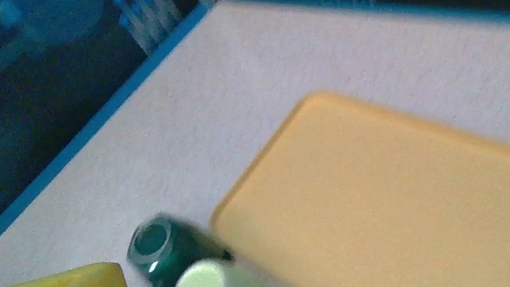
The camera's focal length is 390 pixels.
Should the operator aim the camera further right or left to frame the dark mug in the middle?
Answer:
Left
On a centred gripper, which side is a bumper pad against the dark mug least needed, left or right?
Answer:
Right
